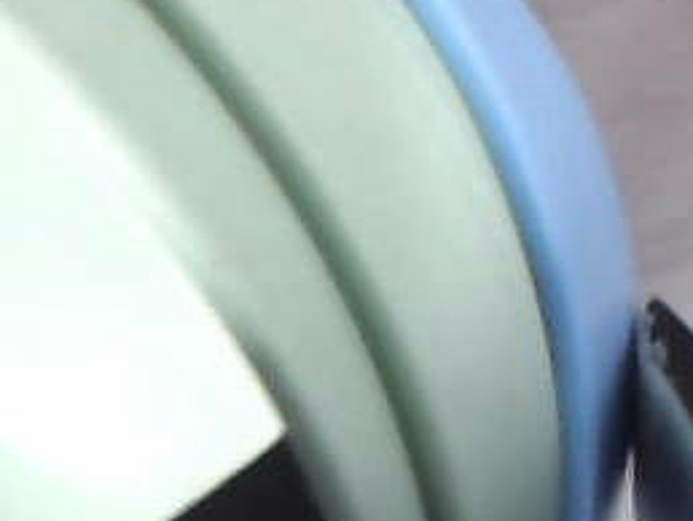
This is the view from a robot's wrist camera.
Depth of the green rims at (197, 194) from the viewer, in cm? 7.7
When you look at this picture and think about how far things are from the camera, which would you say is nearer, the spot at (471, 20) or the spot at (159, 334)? spot at (471, 20)
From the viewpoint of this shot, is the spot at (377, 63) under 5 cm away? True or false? false
